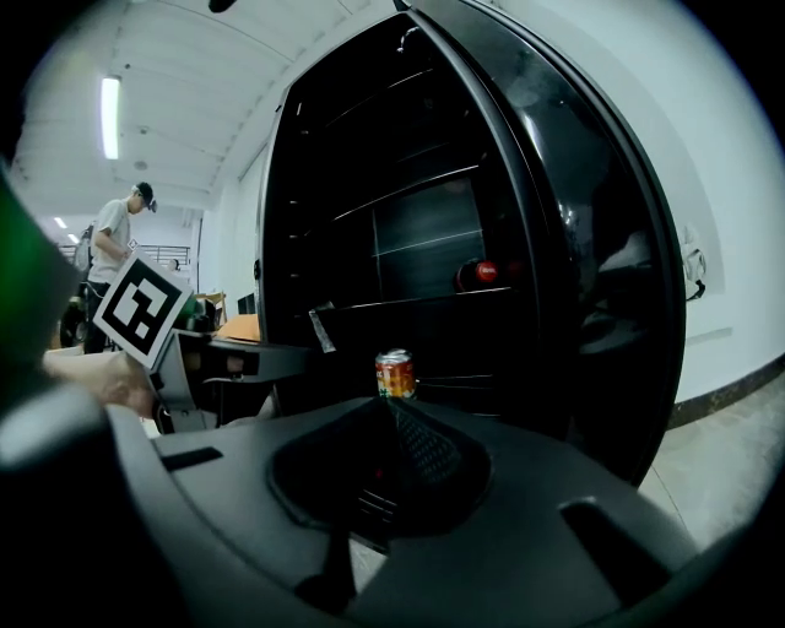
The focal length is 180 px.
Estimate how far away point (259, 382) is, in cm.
11.7
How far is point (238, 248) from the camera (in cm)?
180.9
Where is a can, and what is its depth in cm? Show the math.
Position in the image: (395, 374)
Endpoints: (377, 376), (412, 371)
Apparent size = sqrt((412 - 377)^2 + (376 - 371)^2) = 35 px
Physical size ≈ 5.6 cm
Distance from the camera = focal length * physical size / apparent size = 180 * 5.6 / 35 = 28.8 cm
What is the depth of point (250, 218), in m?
1.588
